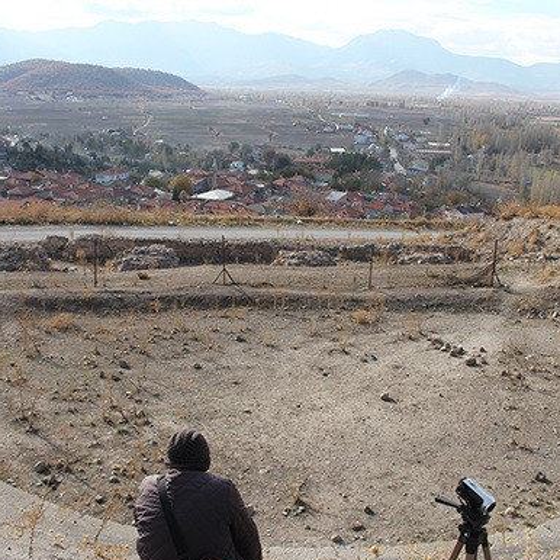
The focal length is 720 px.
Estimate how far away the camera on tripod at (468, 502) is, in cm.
387.7
